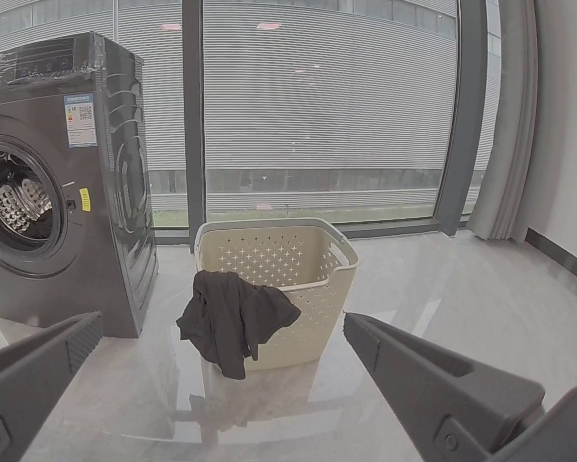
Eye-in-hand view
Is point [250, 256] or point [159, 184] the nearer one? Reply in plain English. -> The nearer one is point [250, 256].
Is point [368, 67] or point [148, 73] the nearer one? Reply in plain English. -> The nearer one is point [148, 73].
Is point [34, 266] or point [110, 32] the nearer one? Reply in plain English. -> The nearer one is point [34, 266].
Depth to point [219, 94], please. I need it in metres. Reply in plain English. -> I'd estimate 0.951 meters.
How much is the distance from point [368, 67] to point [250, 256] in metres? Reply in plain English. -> 1.018 meters or so.
